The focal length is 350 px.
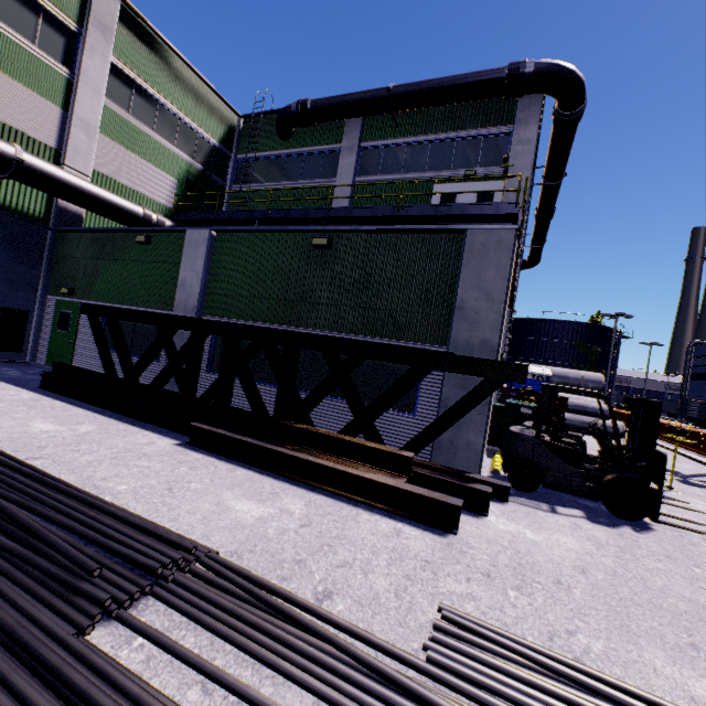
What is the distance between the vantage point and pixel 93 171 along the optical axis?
567 inches

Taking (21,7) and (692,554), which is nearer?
(692,554)

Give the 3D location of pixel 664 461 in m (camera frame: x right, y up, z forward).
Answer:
(5.45, -1.90, 6.18)

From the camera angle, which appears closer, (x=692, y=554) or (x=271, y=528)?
(x=271, y=528)

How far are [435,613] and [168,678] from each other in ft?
6.90

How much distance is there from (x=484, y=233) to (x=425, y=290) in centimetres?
161

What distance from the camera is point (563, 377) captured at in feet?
81.1

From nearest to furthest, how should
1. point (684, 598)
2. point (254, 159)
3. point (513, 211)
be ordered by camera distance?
point (684, 598), point (513, 211), point (254, 159)

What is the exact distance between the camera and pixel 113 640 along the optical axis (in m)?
2.35

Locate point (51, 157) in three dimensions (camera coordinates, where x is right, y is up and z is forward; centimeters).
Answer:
(-1120, 727, 1310)

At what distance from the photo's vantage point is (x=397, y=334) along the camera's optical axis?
7.86 metres

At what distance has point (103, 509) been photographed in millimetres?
3609

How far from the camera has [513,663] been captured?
260cm

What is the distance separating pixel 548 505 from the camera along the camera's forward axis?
6.45m

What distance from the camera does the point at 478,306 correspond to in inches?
277

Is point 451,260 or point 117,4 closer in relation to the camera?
point 451,260

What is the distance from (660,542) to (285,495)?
19.4 feet

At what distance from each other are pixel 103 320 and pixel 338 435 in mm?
10449

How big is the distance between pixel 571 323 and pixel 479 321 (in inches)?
2055

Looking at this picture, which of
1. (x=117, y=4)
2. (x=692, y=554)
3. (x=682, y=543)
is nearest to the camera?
(x=692, y=554)

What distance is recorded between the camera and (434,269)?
7.64 metres

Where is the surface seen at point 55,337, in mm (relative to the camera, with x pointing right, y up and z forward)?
(-10869, 585, 12906)

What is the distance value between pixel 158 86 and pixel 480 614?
2215 cm
